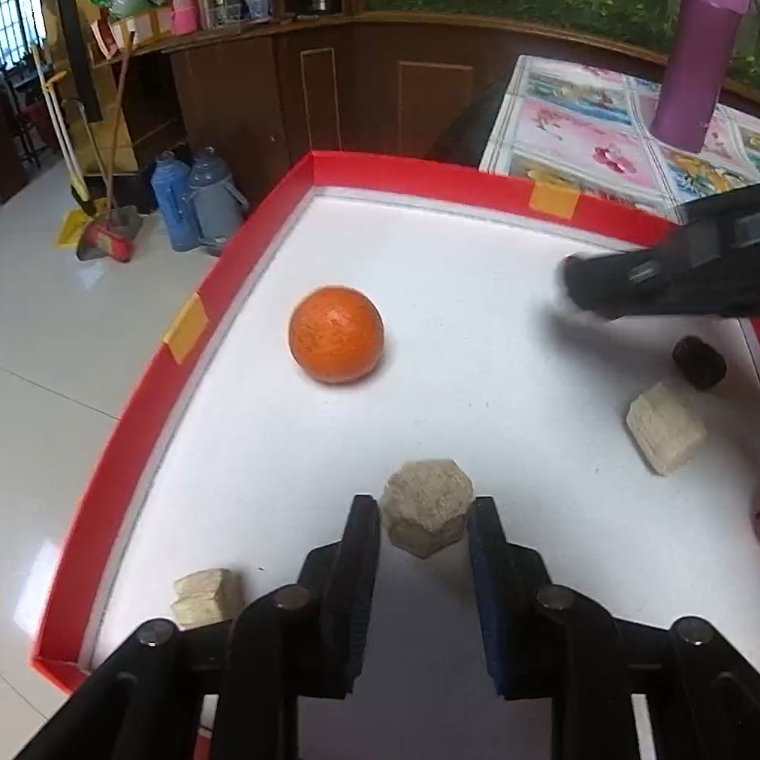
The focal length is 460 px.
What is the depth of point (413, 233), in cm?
22.4
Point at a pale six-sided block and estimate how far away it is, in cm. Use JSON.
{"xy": [428, 506], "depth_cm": 12.0}
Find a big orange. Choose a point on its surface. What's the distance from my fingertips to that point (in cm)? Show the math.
Where the fingertips would meet: pixel (422, 509), depth ≈ 13.1 cm
Big orange: pixel (336, 333), depth ≈ 14.6 cm
Ahead = object depth - fingertip depth = 14.6 - 13.1 = 1.5 cm
Right of the fingertips ≈ -2.7 cm
Down from the fingertips ≈ -5.2 cm
Straight-line distance = sqrt(ahead^2 + right^2 + down^2) = sqrt(1.5^2 + (-2.7)^2 + (-5.2)^2) = 6.0 cm
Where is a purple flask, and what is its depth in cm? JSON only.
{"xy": [702, 57], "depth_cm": 29.9}
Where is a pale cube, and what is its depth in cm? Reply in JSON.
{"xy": [665, 429], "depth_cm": 14.1}
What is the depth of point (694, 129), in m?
0.36
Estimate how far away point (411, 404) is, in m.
0.16
